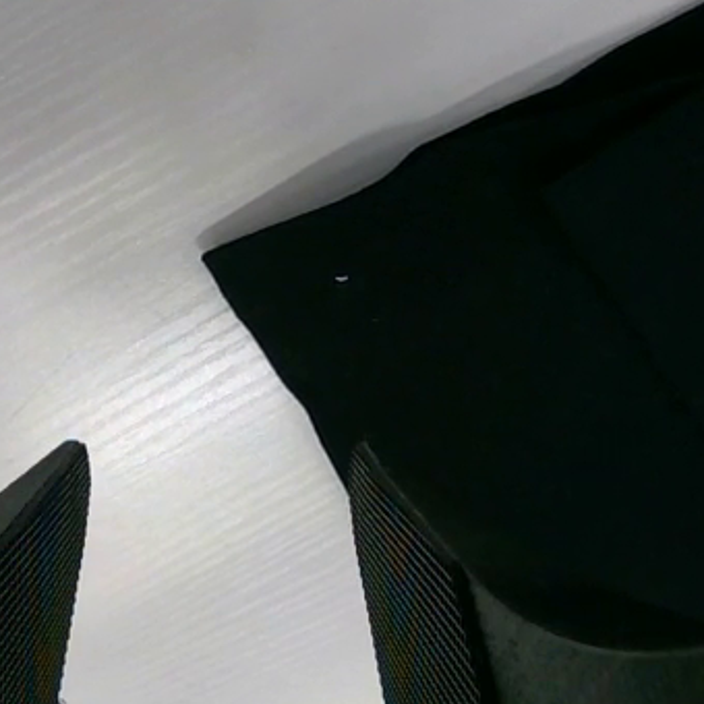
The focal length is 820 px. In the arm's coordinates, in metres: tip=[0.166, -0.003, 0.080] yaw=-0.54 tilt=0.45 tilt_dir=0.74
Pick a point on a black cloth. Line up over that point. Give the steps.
Black cloth: pixel (601, 319)
Where the gripper would land: (179, 320)
Gap right in the image ≈ 0.116 m
Gap up in the image ≈ -0.003 m
Image right, in the arm's axes = (cos(yaw), sin(yaw)) = (cos(-0.54), sin(-0.54)) = (0.858, -0.514)
Image up, in the arm's axes = (-sin(yaw), cos(yaw)) = (0.514, 0.858)
Move = gap right × image right + gap up × image up = 0.116 × (0.858, -0.514) + (-0.003) × (0.514, 0.858) = (0.098, -0.062) m
Target = tip + move = (0.166, -0.003) + (0.098, -0.062) = (0.264, -0.065) m
Distance to move = √(0.098² + (-0.062)²) = 0.116 m
Lined up to begin with (within 0.02 m)? 0.116 ≥ 0.02, so no
